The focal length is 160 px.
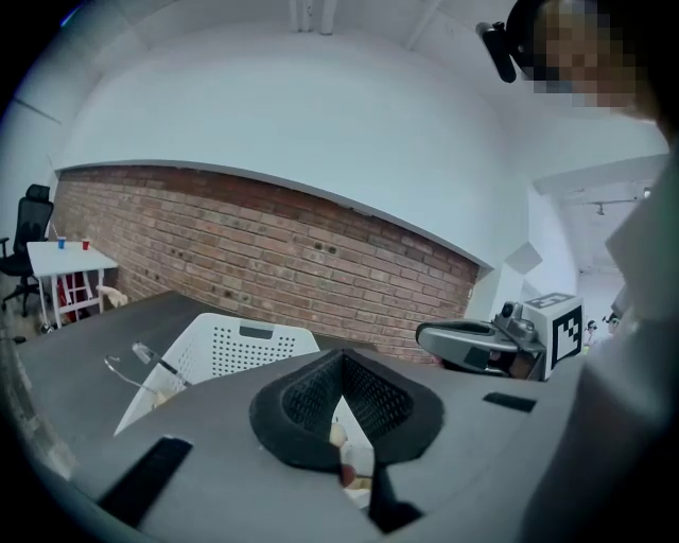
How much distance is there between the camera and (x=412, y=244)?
0.868 meters

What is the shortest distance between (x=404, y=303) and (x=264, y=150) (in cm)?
106.5

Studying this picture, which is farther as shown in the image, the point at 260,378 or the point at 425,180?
the point at 425,180

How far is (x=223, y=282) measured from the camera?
0.712 metres

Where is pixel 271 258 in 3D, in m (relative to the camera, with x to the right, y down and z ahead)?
(-0.342, -0.062, 0.747)

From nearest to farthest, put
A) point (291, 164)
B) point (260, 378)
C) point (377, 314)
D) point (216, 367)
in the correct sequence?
point (260, 378) → point (216, 367) → point (291, 164) → point (377, 314)

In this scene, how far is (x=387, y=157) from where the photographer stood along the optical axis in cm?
65.5

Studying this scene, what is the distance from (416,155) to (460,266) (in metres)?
0.766

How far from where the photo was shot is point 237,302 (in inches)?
28.87

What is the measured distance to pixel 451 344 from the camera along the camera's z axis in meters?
0.132

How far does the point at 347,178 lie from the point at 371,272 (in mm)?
474

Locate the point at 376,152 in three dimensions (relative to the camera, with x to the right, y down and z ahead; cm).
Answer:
(16.4, -55.8, 64.3)

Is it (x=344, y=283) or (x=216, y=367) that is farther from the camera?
(x=344, y=283)

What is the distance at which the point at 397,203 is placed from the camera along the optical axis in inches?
27.09

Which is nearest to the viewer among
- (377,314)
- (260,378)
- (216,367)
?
(260,378)

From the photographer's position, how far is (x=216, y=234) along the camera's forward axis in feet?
2.249

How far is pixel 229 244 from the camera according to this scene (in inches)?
27.67

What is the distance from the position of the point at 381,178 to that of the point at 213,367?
90.1cm

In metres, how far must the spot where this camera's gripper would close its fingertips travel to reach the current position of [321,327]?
0.763

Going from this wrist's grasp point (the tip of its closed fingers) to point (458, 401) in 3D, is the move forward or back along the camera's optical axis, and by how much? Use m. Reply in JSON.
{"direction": "back", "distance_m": 0.068}

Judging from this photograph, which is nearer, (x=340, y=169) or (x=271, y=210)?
(x=340, y=169)

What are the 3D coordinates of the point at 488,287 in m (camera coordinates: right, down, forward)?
(1.025, 0.119, 0.881)

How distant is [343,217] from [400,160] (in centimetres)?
40.7

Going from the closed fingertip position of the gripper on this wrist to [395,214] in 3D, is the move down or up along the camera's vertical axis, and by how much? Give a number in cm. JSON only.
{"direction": "up", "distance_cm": 31.1}

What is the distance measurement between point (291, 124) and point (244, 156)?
25.8cm

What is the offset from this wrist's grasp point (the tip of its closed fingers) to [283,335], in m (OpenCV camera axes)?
(-0.146, 0.104, 0.251)

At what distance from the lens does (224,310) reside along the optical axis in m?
0.714
